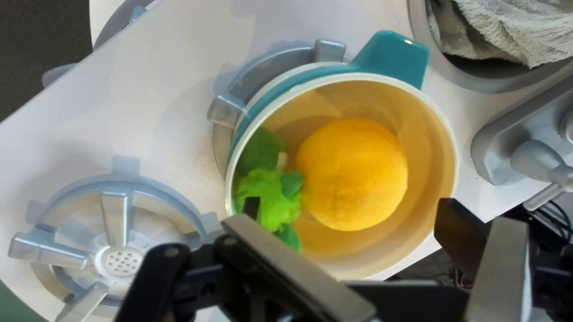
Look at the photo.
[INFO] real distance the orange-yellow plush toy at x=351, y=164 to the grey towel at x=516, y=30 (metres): 0.156
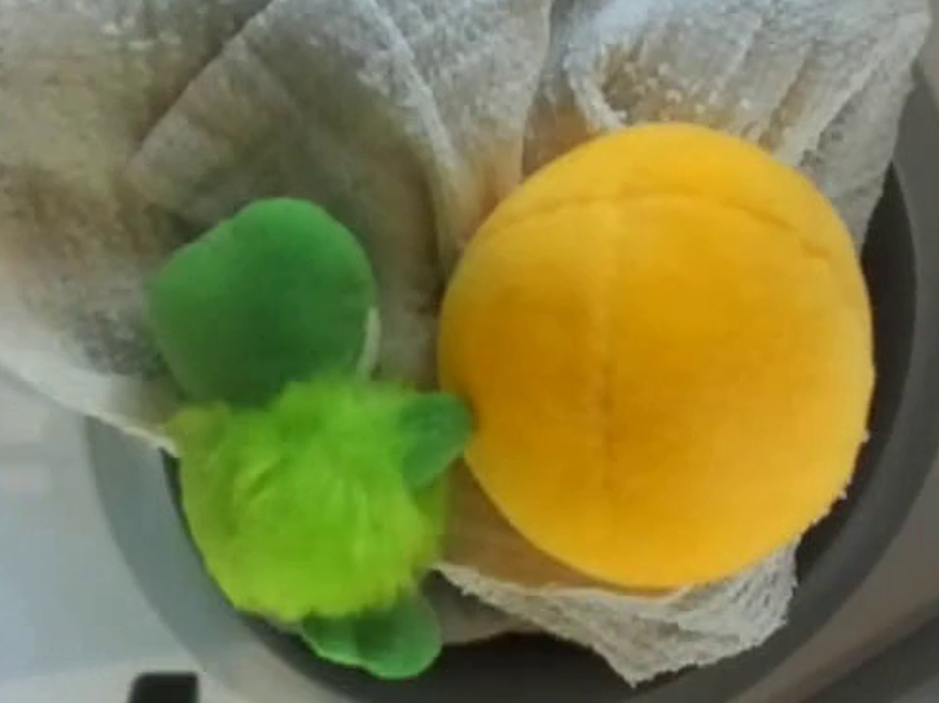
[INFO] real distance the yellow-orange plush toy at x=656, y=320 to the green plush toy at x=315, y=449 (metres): 0.047
